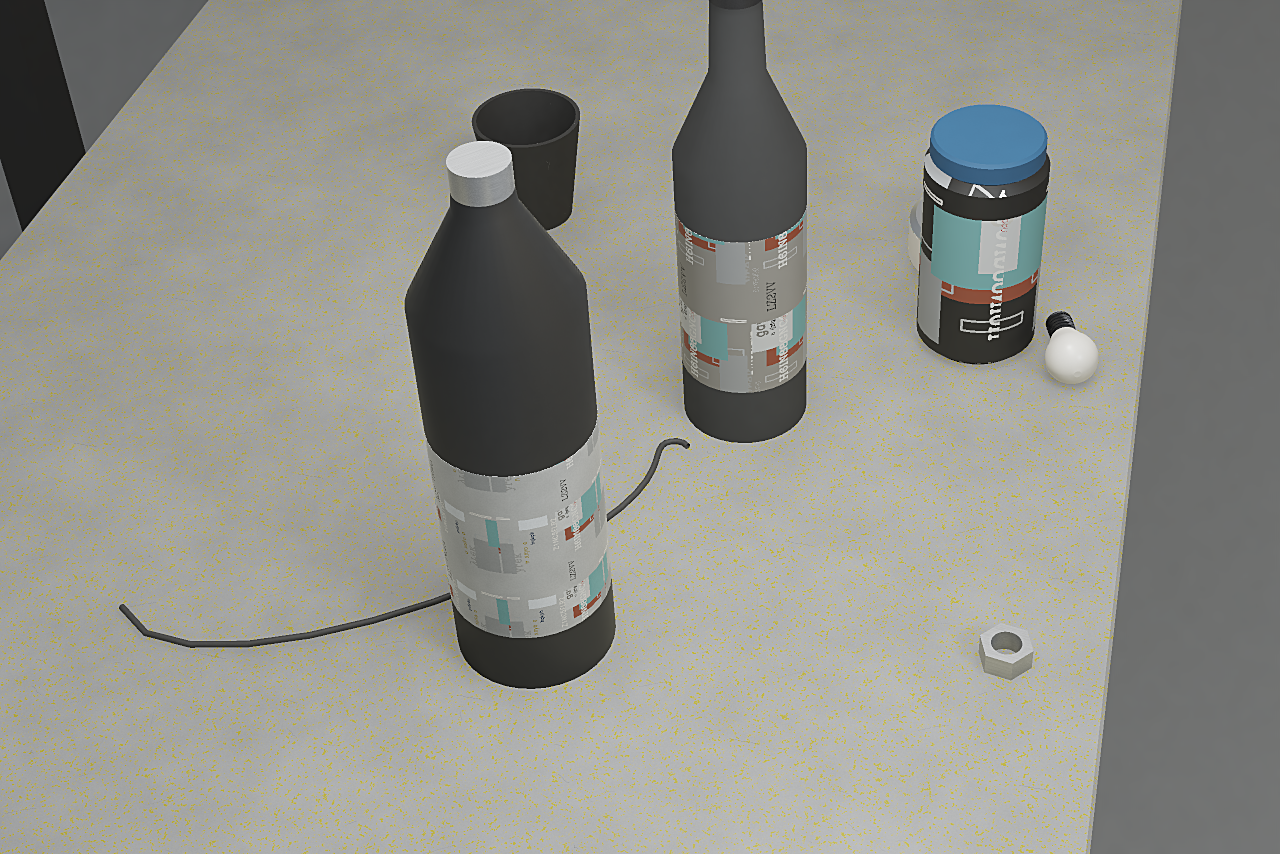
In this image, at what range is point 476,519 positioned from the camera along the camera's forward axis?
3.365ft

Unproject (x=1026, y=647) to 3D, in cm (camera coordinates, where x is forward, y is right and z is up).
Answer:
(108.9, 20.6, -11.7)

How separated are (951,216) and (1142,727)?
1.203 m

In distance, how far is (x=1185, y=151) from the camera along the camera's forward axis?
3105 mm

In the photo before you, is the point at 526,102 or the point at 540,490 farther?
the point at 526,102

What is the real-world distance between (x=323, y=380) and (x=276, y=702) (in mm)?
272

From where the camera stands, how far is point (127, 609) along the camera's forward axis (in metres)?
1.159

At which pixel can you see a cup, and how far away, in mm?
[538, 162], 1373 mm

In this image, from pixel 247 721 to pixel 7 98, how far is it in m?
1.960

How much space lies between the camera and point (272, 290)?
1386mm

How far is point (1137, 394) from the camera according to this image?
4.135 feet

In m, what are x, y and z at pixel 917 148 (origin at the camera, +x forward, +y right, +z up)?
(1.475, 0.200, 0.201)

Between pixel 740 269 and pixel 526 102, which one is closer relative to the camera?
pixel 740 269

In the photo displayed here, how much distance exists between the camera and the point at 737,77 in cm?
110.1

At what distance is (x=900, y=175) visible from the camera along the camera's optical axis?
1450 mm

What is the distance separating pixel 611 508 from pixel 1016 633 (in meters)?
0.252

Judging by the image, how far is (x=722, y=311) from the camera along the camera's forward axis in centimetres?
118.0
